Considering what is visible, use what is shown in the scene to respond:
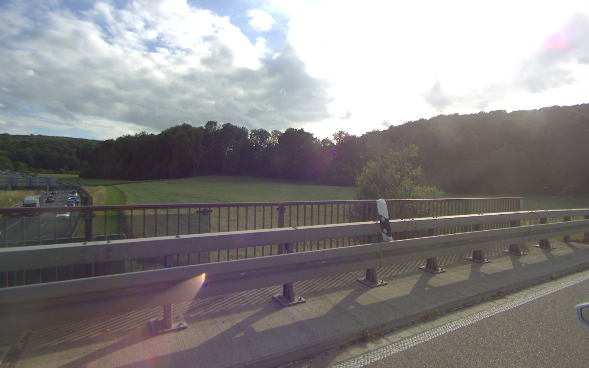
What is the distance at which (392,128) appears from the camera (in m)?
16.0

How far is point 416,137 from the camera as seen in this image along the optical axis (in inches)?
597

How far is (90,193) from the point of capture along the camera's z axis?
43553 mm

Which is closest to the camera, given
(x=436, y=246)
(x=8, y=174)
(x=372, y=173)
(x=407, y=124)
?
(x=436, y=246)

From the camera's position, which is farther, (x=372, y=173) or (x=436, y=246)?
(x=372, y=173)

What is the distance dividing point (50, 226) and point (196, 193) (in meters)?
75.1

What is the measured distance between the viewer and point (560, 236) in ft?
24.6

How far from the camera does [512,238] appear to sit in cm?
621

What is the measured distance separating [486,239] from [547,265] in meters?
1.07

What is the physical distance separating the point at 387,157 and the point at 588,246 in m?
11.2

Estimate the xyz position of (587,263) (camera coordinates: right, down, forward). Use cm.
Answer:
(532, 137, 552)

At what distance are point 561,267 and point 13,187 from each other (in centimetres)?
5324

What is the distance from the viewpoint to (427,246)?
4.41 metres

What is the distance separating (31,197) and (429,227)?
73166 mm

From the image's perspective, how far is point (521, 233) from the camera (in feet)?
19.2

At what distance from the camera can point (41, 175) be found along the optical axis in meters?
41.0

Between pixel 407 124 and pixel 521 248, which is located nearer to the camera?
pixel 521 248

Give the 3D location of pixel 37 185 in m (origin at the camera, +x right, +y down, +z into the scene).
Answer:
(-34.43, -0.12, 40.18)

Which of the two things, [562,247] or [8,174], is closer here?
[562,247]

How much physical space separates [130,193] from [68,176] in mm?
33210

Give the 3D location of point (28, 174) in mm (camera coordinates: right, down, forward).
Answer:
(-35757, -1454, 40289)

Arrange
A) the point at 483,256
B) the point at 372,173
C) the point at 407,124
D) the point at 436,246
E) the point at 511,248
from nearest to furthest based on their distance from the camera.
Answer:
the point at 436,246 < the point at 483,256 < the point at 511,248 < the point at 407,124 < the point at 372,173

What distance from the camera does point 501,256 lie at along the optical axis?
5.50 m
